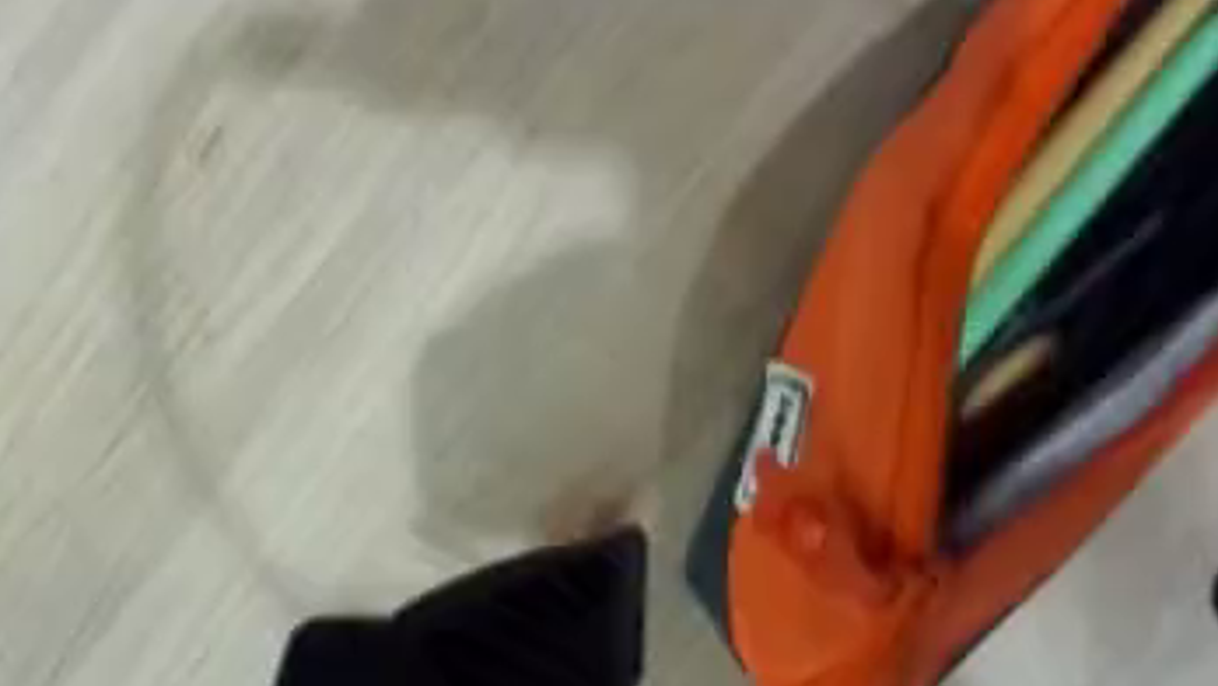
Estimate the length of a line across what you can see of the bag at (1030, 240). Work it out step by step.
Actual size ≈ 8.8 cm
Opposite edges: (914, 114), (1195, 417)
Size in pixels = √((1195 − 914)² + (417 − 114)²) = 413 px
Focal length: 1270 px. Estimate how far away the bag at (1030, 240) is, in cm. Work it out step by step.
Depth = focal length × actual size / size in pixels = 1270 × 8.8 / 413 = 27.1 cm
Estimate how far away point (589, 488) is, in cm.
35.4
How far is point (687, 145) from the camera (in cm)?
33.9
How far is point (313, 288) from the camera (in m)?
0.340
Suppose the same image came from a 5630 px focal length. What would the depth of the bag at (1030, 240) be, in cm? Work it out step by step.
Depth = focal length × actual size / size in pixels = 5630 × 8.8 / 413 = 120.0 cm
